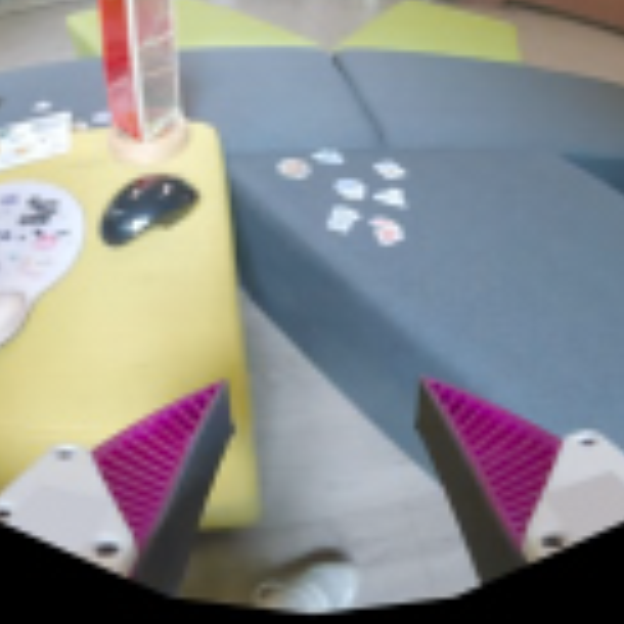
Q1. How much distance lies between point <58, 519> and point <514, 69>, point to point? [cm]
A1. 118

Q2. Is point <442, 166> further away from the camera than point <104, 278>? Answer yes or no.
A2. Yes

Q3. the depth at point <161, 268>? [cm]
A3. 35

Q4. whats closer to the camera point <58, 519> or point <514, 69>
A4. point <58, 519>

Q5. Of point <12, 324> and point <396, 12>, which lies nearer to the camera?
A5. point <12, 324>

Q6. Give an estimate of the distance between point <396, 12> and point <442, 166>. [cm]
A6. 101

